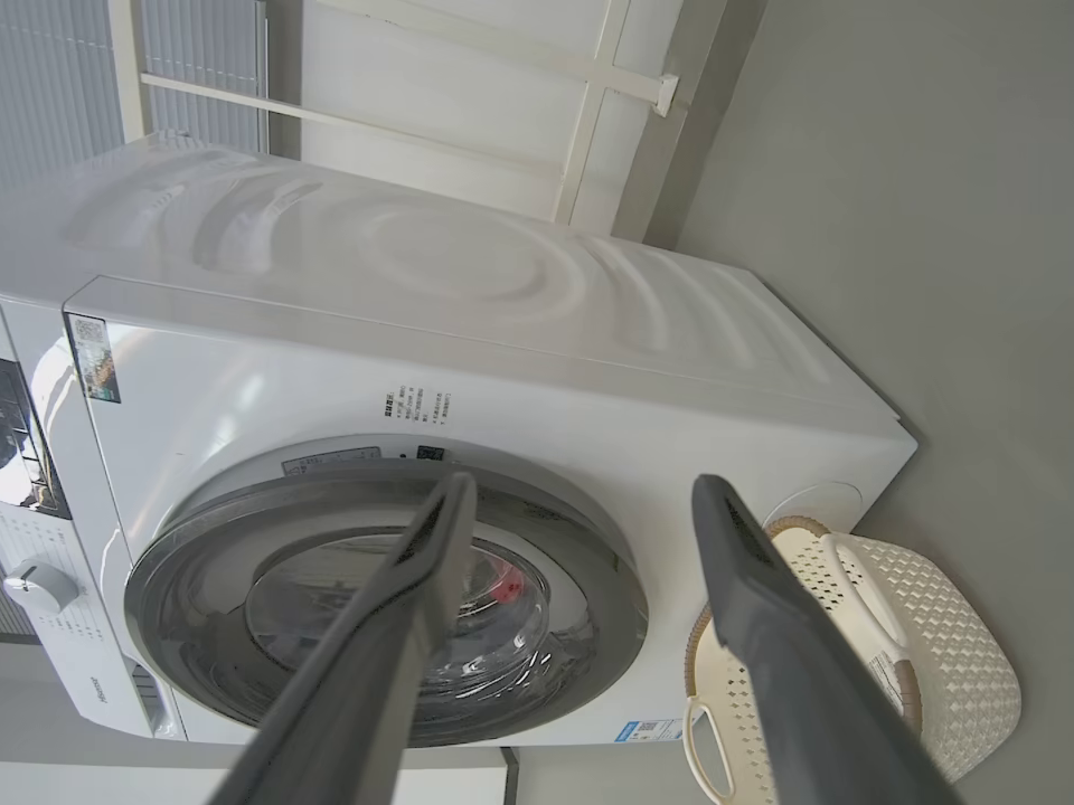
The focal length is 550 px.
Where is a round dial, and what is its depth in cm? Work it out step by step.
Pixel: (38, 584)
Opposite edges: (18, 565), (63, 609)
Size in the image = sqrt((63 - 18)^2 + (609 - 565)^2) = 63 px
True size ≈ 5.6 cm
Depth = focal length * true size / size in the image = 550 * 5.6 / 63 = 48.9 cm
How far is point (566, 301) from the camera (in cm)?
57.6
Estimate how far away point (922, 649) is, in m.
0.41
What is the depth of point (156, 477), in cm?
43.5
